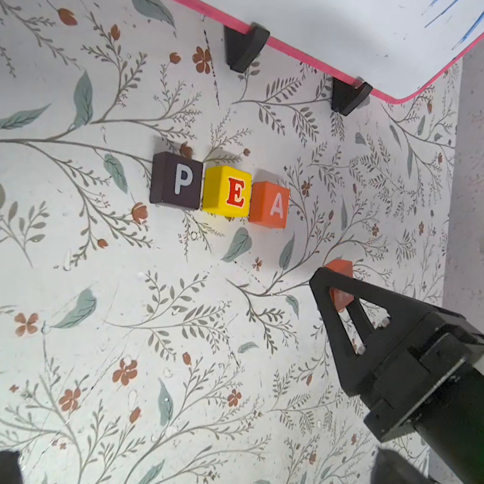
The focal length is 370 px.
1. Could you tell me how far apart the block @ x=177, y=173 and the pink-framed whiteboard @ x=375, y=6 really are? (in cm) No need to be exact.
19 centimeters
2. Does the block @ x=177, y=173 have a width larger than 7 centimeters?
no
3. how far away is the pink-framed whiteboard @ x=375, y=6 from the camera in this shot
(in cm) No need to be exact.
26 centimeters
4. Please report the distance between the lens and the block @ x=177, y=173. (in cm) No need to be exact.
23 centimeters
